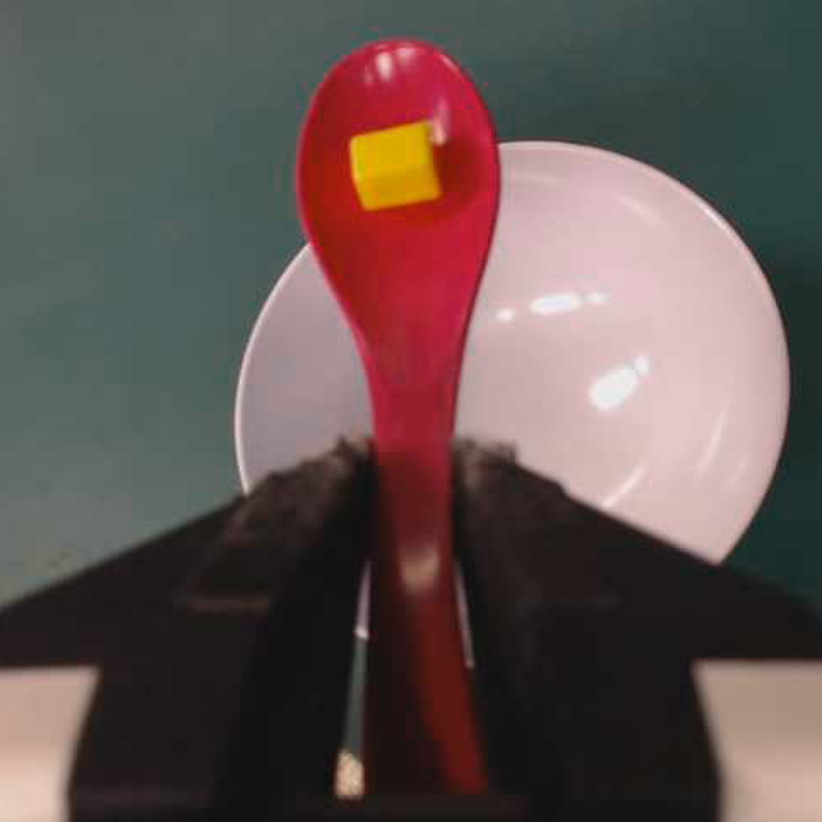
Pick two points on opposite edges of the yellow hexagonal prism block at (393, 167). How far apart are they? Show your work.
True size ≈ 1.3 cm
Endpoints: (351, 176), (434, 159)
Size in the image = √((434 - 351)² + (176 - 159)²) = 85 px
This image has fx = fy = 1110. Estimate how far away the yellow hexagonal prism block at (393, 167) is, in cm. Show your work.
Distance = focal length · true size / size in the image = 1110 · 1.3 / 85 = 17.0 cm
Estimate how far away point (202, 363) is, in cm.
41.4
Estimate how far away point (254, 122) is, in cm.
44.9
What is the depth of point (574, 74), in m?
0.414
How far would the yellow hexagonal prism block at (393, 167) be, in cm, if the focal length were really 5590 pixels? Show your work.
Distance = focal length · true size / size in the image = 5590 · 1.3 / 85 = 85.5 cm
